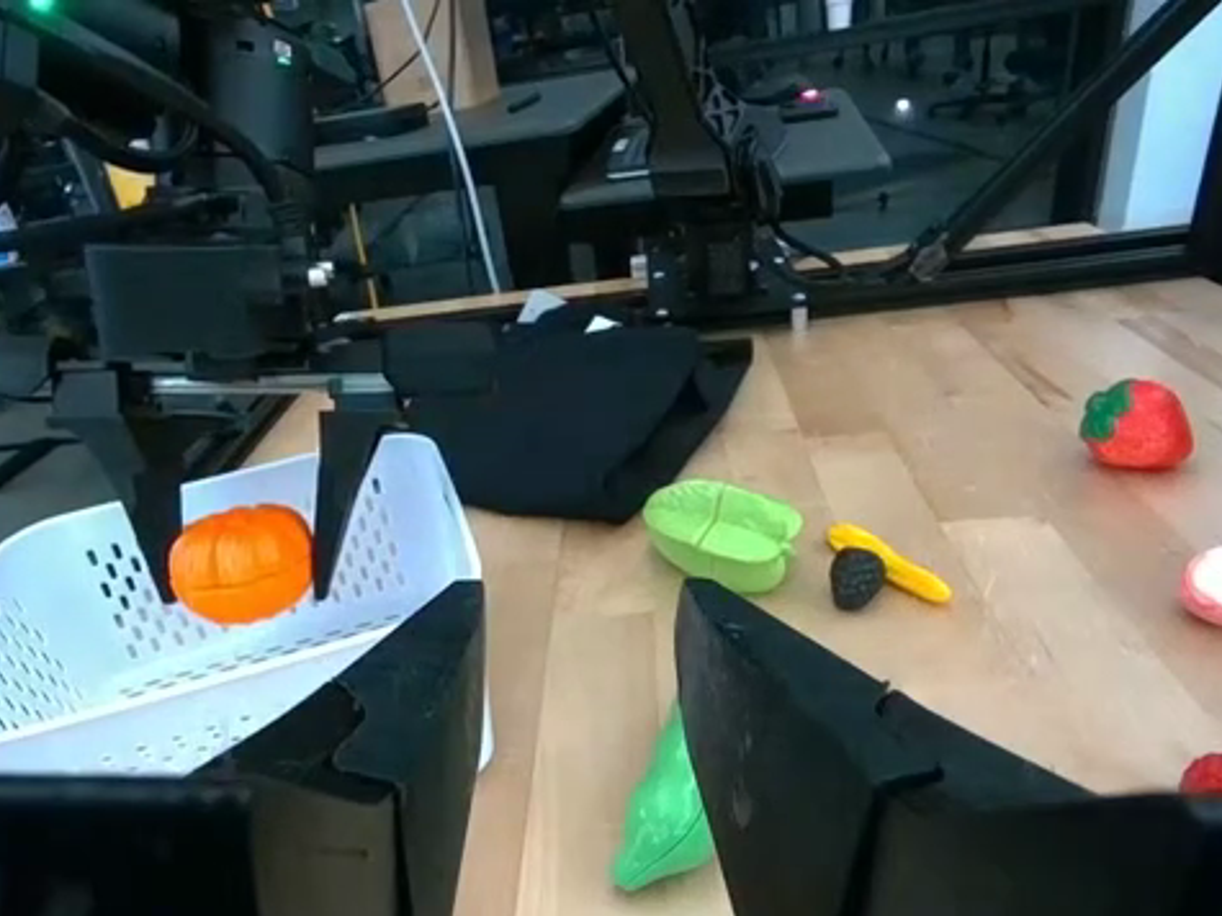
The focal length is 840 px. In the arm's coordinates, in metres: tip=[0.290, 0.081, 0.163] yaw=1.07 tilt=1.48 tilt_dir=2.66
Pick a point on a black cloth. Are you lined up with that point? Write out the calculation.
Black cloth: at (585, 433)
Where the gripper would land if lowered vertically: below the picture
Error right in the picture ≈ 0.011 m
Error up in the picture ≈ 0.379 m
Picture right, in the arm's axes = (cos(yaw), sin(yaw)) = (cos(1.07), sin(1.07)) = (0.480, 0.877)
Picture up, in the arm's axes = (-sin(yaw), cos(yaw)) = (-0.877, 0.480)
Move = error right * picture right + error up * picture up = 0.011 * (0.480, 0.877) + 0.379 * (-0.877, 0.480) = (-0.327, 0.192) m
Target = tip + move = (0.290, 0.081) + (-0.327, 0.192) = (-0.037, 0.273) m
Distance to move = sqrt((-0.327)^2 + 0.192^2) = 0.379 m
Lined up (within 0.02 m)? 0.379 >= 0.02, so no
